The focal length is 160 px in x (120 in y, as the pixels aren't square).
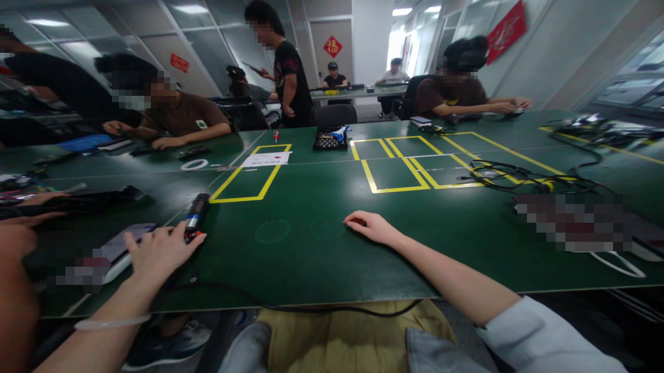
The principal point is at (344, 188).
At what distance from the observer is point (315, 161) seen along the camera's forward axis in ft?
2.497

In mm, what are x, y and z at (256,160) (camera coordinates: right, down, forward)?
(-428, -180, 803)

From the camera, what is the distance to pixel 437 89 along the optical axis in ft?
3.922

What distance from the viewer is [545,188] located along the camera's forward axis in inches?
19.39

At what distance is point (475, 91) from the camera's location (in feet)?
4.031

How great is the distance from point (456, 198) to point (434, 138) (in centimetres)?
63.4

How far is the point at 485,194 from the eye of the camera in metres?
0.510

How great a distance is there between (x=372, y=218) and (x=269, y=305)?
278 mm

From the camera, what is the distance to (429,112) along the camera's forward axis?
127.7cm

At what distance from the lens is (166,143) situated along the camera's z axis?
101.4 centimetres

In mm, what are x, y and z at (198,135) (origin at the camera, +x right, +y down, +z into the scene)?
(-965, -465, 1085)

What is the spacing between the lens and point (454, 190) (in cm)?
52.8

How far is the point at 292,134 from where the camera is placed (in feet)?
3.702

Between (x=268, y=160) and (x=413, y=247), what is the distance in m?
0.768

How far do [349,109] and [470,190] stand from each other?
1.574 m

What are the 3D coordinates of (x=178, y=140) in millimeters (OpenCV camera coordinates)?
(-1070, -416, 1060)
